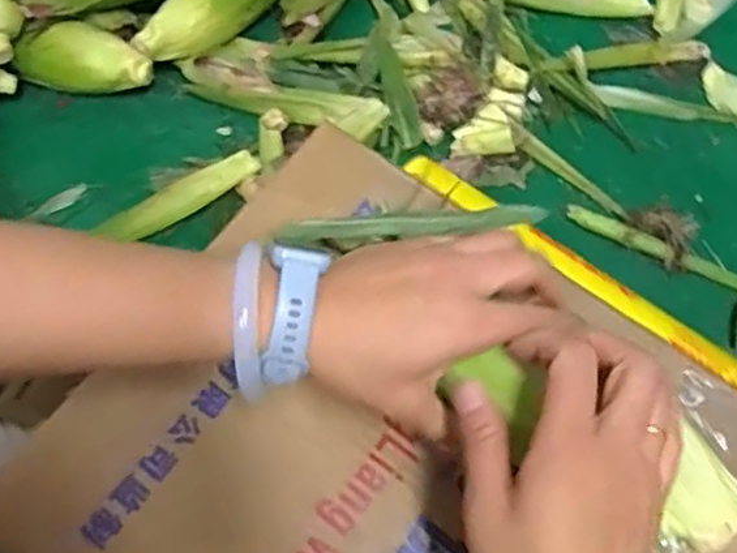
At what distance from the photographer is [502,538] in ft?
1.01

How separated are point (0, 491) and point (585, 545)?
28.7cm

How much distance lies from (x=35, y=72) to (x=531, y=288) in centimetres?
54.6

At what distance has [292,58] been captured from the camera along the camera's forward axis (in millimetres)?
717

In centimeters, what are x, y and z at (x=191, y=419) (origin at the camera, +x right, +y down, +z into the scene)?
(-9.4, 7.4, 41.0)

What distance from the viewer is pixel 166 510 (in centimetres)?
39.5

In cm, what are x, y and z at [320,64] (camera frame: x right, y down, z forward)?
(-4.7, -20.5, 72.0)

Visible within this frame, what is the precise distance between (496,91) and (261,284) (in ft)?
1.52

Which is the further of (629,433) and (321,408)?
(321,408)

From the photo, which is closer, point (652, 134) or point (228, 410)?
point (228, 410)

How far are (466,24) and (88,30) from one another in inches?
14.56

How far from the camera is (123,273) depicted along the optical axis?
31.4 centimetres

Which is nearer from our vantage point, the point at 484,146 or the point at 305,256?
the point at 305,256

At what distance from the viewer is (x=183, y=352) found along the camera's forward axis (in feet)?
1.07

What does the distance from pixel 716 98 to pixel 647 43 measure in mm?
86

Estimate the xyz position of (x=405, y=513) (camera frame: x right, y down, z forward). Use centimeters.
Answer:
(1.8, 11.9, 39.6)

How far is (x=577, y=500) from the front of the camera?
305mm

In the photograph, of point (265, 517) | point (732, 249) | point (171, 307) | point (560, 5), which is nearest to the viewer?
point (171, 307)

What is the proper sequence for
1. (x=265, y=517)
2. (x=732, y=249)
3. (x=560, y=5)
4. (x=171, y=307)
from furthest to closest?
(x=560, y=5) > (x=732, y=249) > (x=265, y=517) > (x=171, y=307)

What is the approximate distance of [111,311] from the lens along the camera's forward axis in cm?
31.2

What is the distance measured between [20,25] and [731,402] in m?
0.64

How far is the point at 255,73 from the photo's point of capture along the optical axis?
0.72 meters

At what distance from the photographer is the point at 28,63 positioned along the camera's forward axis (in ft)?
2.28
